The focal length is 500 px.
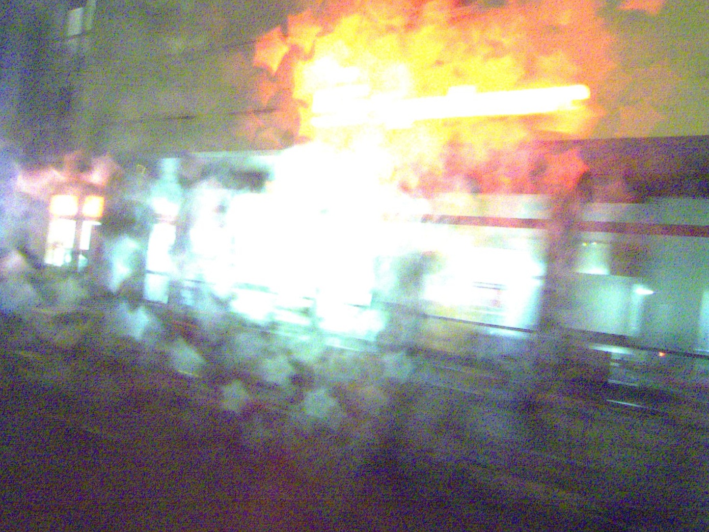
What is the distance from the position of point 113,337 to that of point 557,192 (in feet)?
17.0

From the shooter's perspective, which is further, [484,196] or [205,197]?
[205,197]

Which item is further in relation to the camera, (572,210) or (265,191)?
(265,191)

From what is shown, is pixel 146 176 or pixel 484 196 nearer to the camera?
pixel 484 196

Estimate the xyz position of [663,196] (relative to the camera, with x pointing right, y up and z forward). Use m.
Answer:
(4.24, 0.92, 7.38)

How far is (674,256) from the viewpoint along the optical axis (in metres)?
7.43

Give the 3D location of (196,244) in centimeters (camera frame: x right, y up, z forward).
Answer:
(-432, 57, 1342)

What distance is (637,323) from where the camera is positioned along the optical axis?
24.2ft

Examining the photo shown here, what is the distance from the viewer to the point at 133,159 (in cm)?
1000

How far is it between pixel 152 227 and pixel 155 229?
12 centimetres

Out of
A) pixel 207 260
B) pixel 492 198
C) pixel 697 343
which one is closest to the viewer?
pixel 697 343

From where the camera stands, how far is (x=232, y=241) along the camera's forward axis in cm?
1213

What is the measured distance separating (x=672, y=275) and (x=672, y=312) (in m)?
0.48

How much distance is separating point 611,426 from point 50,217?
17366 mm

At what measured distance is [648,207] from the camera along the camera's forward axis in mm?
7424

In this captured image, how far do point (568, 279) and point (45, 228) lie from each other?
16600mm

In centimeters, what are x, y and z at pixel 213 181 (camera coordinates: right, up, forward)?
(-315, 181, 1098)

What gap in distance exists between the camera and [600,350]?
24.7 ft

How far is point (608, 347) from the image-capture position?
24.7ft

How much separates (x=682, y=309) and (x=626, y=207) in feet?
5.08

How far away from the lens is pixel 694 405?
3868 millimetres

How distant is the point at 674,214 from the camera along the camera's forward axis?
7.28 m

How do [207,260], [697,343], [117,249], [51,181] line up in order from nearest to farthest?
[697,343] → [207,260] → [117,249] → [51,181]
